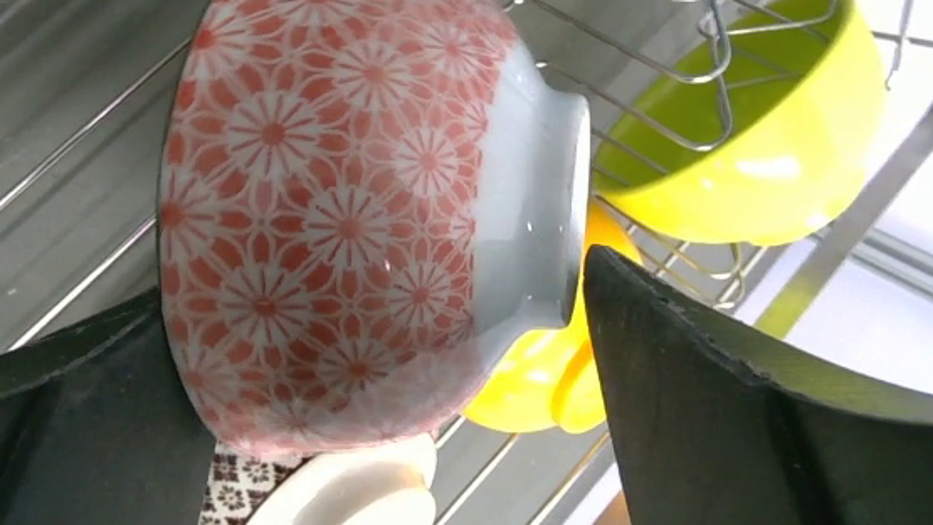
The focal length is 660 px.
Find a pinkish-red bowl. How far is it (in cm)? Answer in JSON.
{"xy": [338, 184], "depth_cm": 9.0}
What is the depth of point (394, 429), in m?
0.103
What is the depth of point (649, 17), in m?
0.302
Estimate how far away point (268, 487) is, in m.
0.169
